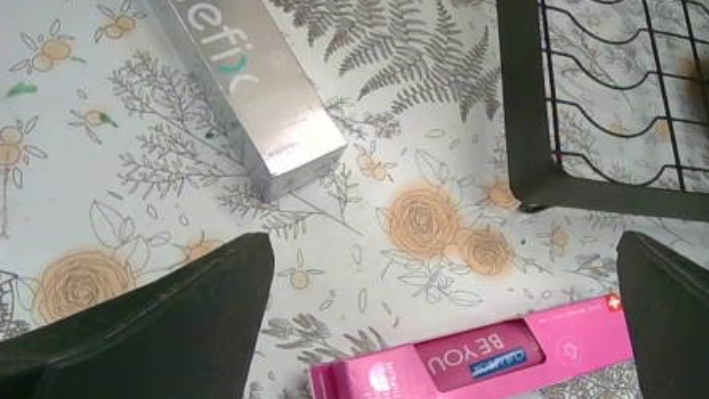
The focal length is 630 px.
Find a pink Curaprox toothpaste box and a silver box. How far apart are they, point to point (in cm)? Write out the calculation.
Pink Curaprox toothpaste box: at (374, 395), depth ≈ 28.5 cm
Silver box: at (225, 35), depth ≈ 31.6 cm
Gap across the image ≈ 18.7 cm
Depth gap = 31.6 - 28.5 = 3.1 cm
Straight-line distance = √(gap across the image² + depth gap²) = √(18.7² + 3.1²) = 19.0 cm
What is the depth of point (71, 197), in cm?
29.9
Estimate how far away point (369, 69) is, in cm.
38.3
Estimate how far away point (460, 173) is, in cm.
38.0
